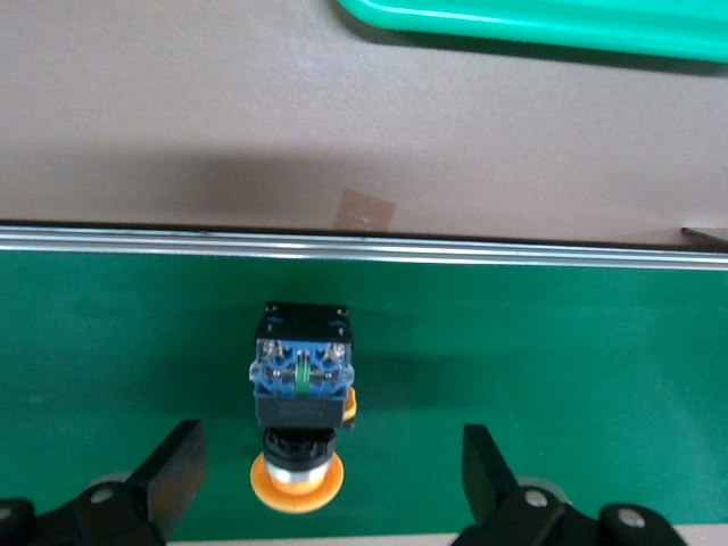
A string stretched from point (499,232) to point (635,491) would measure 0.153m.
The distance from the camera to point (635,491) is 0.227m.
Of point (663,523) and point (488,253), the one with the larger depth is point (488,253).
